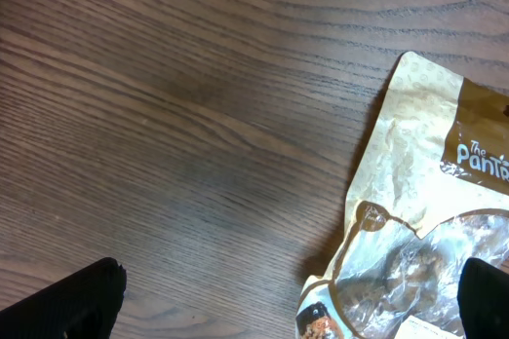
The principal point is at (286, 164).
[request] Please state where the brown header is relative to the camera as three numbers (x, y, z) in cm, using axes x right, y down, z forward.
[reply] (13.2, -1.5, 19.6)
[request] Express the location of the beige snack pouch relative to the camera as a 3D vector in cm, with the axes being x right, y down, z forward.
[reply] (11.7, 0.0, 19.3)
